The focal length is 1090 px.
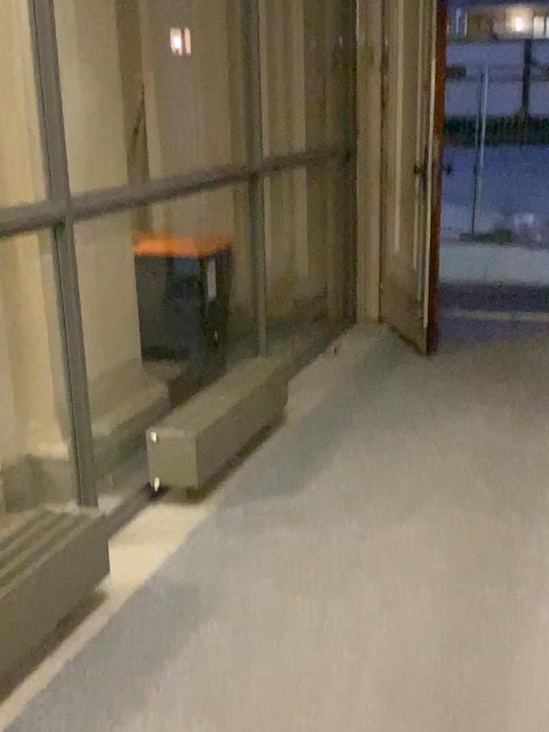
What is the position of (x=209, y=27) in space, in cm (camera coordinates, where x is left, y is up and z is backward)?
(29, 152, -510)

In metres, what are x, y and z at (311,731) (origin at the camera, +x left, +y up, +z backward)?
(-0.09, -0.91, -2.65)

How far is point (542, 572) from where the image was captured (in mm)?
3552

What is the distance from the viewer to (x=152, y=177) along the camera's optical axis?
490 centimetres

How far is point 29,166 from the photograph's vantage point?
4.12 meters

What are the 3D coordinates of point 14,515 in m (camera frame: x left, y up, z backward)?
(1.00, -0.57, -4.16)

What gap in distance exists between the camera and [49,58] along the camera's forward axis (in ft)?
13.5

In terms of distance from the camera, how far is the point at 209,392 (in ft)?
14.9

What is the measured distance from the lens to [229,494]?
435 centimetres

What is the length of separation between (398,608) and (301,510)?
92 centimetres

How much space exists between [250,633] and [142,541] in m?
0.80

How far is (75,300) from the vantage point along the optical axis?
170 inches

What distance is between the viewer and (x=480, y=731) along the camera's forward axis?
103 inches

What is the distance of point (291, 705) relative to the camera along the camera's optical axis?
2.77 m
